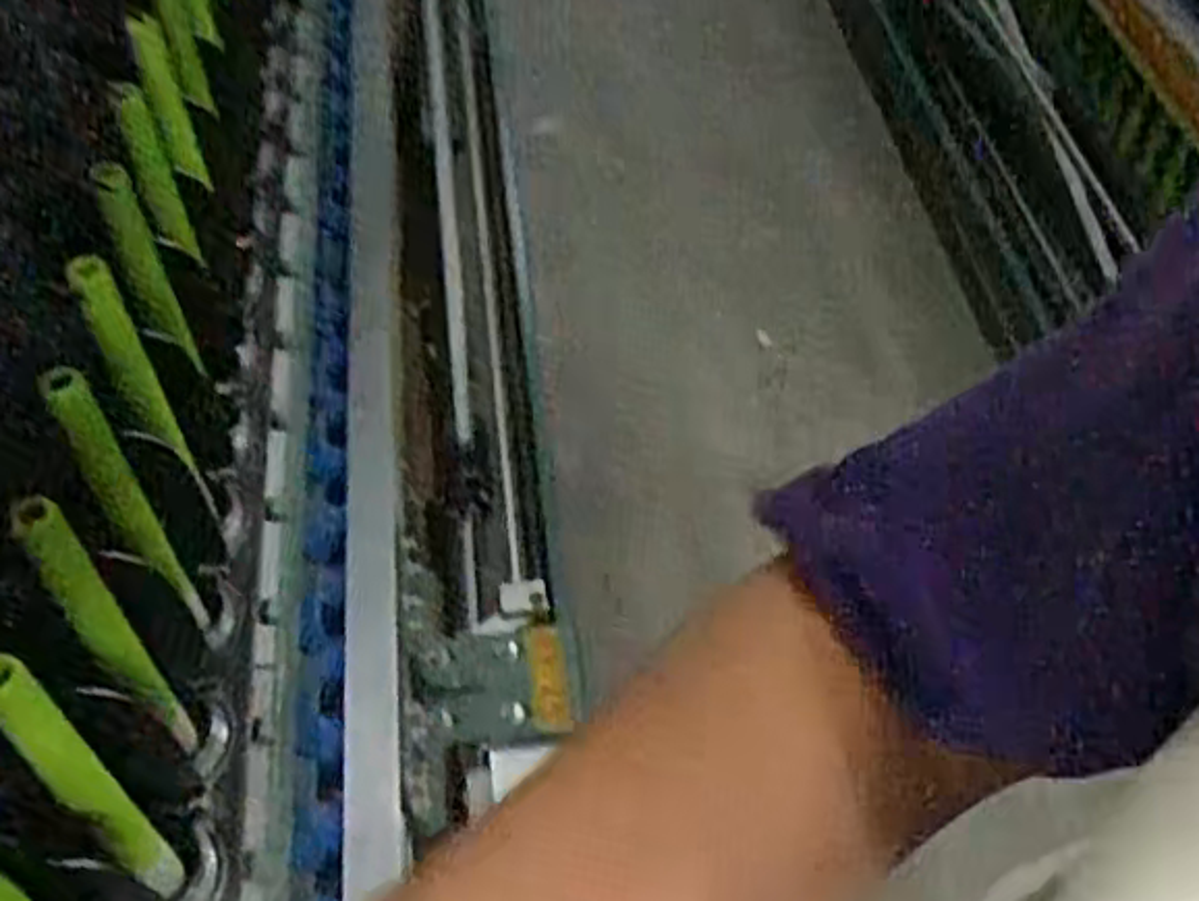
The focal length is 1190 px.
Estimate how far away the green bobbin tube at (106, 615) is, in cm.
52.5
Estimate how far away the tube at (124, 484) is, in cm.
56.7
